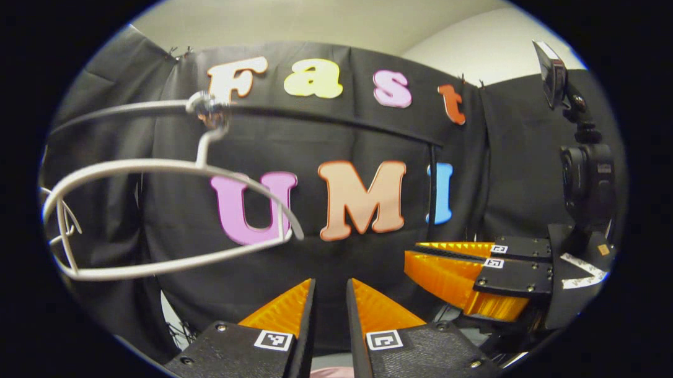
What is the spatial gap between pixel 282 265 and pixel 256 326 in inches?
24.16

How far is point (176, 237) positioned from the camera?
0.54 meters

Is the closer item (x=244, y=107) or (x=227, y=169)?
(x=244, y=107)

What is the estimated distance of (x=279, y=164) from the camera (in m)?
0.63

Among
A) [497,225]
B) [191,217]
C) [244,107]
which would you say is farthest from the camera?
[497,225]

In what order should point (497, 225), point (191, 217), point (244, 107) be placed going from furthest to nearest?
point (497, 225)
point (191, 217)
point (244, 107)

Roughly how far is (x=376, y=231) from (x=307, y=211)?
27.1cm

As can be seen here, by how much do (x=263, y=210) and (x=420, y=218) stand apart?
0.61 metres

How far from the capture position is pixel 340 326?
66.5cm

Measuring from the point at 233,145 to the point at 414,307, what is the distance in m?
1.00

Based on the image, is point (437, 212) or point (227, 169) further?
point (437, 212)

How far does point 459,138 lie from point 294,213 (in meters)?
0.87

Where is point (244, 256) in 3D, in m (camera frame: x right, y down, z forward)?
(-0.320, 0.265, 0.599)

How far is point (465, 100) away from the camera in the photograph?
2.860ft

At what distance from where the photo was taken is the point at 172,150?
0.55 m

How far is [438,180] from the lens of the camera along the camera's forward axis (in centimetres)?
77.2

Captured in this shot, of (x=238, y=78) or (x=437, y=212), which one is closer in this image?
(x=238, y=78)

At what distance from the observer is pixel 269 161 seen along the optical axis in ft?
2.04

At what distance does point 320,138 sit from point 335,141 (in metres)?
0.06

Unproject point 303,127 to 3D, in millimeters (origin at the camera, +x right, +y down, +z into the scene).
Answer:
(-114, -243, 646)

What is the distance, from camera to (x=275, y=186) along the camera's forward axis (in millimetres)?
625

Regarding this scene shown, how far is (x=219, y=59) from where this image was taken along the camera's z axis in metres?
0.57

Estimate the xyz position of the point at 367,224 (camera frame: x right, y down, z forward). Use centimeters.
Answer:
(10.9, 14.2, 68.7)
